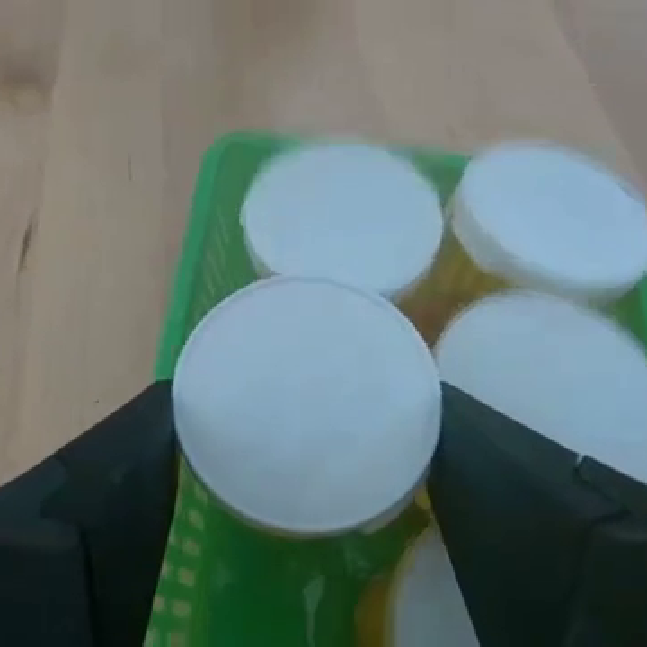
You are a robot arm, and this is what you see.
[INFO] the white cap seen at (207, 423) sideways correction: 1.6 cm to the left
